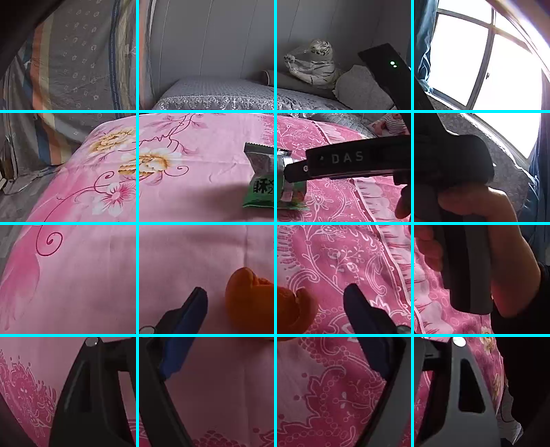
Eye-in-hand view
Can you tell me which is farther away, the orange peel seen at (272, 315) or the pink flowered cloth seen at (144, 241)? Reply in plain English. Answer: Between the orange peel seen at (272, 315) and the pink flowered cloth seen at (144, 241), the greater distance from the camera belongs to the pink flowered cloth.
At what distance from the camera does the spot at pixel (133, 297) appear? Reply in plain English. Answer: The distance between the lens and the spot at pixel (133, 297) is 13.6 centimeters.
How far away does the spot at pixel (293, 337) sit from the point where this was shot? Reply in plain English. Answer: Along the camera's viewing axis, the spot at pixel (293, 337) is 12.7 centimeters out.
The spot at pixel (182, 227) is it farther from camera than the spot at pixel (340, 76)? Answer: no
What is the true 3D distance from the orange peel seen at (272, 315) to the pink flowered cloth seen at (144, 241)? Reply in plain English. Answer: The direct distance between the orange peel seen at (272, 315) and the pink flowered cloth seen at (144, 241) works out to 13.7 centimeters.
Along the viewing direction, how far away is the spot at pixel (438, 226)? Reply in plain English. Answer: The z-distance from the camera to the spot at pixel (438, 226) is 12.1 centimeters.
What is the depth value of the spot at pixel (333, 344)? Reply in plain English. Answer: The camera is separated from the spot at pixel (333, 344) by 14.8 centimeters.
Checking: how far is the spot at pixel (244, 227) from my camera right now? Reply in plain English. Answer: In camera coordinates, the spot at pixel (244, 227) has a depth of 20.9 centimeters.
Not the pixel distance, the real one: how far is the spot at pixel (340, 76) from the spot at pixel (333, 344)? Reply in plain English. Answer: Taking depth into account, the spot at pixel (340, 76) and the spot at pixel (333, 344) are 233.6 centimeters apart.
